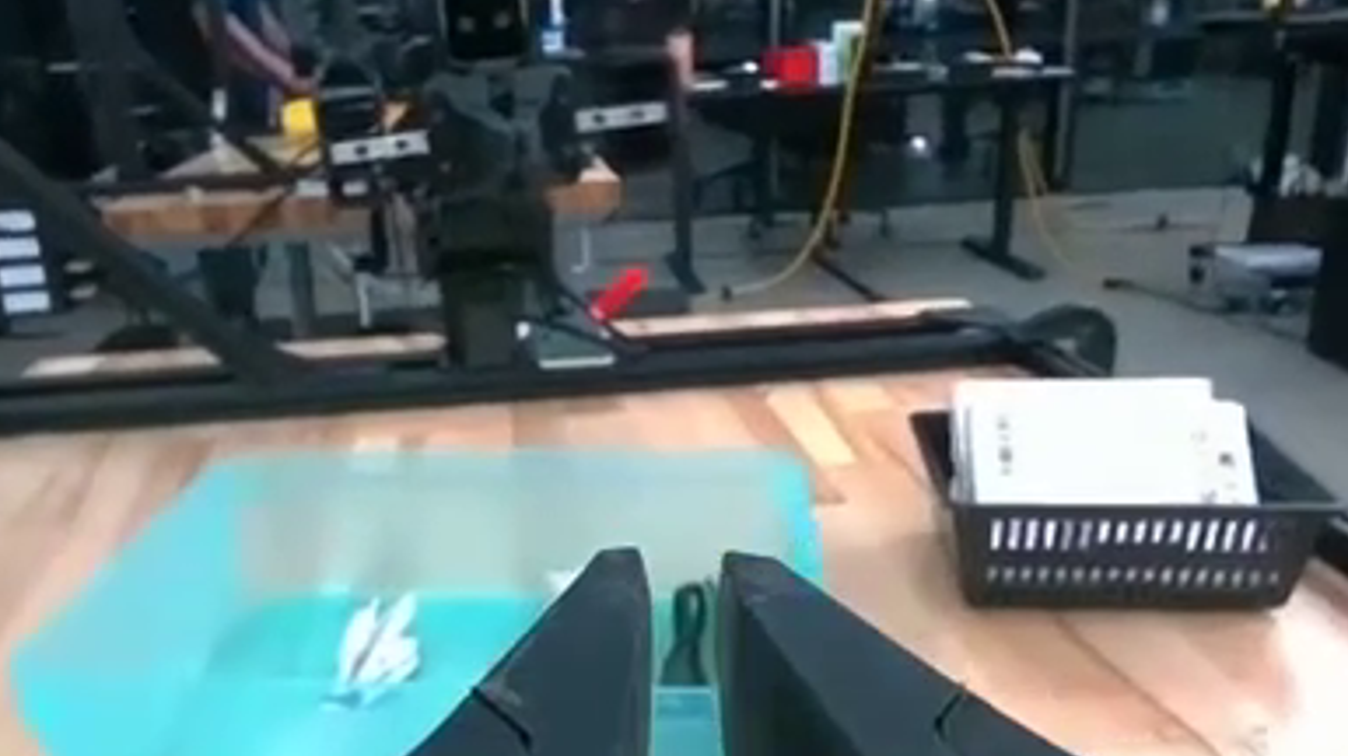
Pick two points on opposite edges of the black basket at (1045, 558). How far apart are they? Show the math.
True span ≈ 14.3 cm
Opposite edges: (940, 506), (1316, 535)
Apparent span = √((1316 - 940)² + (535 - 506)²) = 377 px
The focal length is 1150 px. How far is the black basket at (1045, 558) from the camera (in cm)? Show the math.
Distance from the camera = focal length × true span / apparent span = 1150 × 14.3 / 377 = 43.6 cm
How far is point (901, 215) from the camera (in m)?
4.411
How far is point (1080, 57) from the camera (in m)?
4.392
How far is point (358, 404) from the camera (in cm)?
75.5
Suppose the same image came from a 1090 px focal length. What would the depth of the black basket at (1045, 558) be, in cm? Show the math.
Distance from the camera = focal length × true span / apparent span = 1090 × 14.3 / 377 = 41.3 cm
